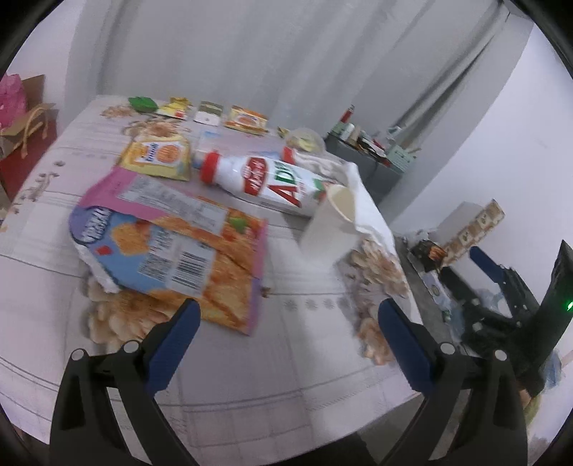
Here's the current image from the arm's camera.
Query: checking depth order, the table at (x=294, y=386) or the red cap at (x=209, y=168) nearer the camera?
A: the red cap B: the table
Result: B
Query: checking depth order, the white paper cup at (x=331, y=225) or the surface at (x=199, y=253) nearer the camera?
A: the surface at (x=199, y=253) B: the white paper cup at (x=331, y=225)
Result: A
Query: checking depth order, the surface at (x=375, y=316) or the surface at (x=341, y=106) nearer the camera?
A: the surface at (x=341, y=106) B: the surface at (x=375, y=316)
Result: B
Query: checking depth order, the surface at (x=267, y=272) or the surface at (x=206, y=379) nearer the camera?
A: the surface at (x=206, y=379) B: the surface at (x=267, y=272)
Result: A
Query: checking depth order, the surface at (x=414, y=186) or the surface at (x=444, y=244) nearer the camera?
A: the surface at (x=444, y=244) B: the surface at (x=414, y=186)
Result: B
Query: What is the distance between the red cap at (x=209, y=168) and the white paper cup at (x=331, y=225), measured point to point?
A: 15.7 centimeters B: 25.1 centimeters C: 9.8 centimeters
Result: A
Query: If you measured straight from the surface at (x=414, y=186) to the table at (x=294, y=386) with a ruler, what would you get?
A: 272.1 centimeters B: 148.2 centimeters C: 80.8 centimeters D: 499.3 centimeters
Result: B
